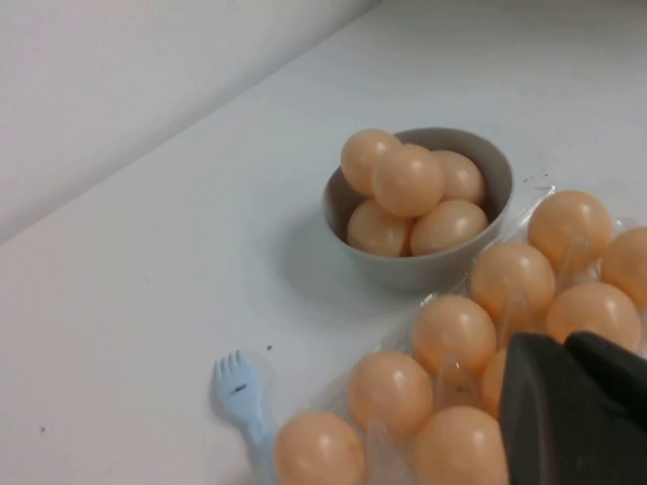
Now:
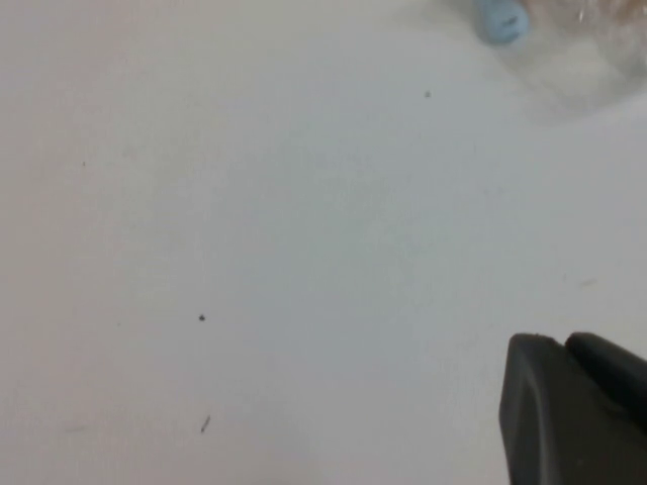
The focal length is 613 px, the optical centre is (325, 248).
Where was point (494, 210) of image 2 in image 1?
out of view
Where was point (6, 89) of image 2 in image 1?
out of view
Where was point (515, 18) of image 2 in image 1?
out of view
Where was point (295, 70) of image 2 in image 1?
out of view
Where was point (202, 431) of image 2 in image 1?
out of view
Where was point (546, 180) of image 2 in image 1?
out of view
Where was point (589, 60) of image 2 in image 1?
out of view
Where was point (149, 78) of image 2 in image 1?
out of view
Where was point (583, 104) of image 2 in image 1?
out of view
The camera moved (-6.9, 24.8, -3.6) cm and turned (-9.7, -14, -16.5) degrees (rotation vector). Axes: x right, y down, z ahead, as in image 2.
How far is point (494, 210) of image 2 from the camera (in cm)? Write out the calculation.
In image 1: out of view, so can't triangulate
Estimated depth ≈ 28.4 cm
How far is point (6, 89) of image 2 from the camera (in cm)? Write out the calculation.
In image 1: out of view, so can't triangulate
Estimated depth ≈ 51.9 cm
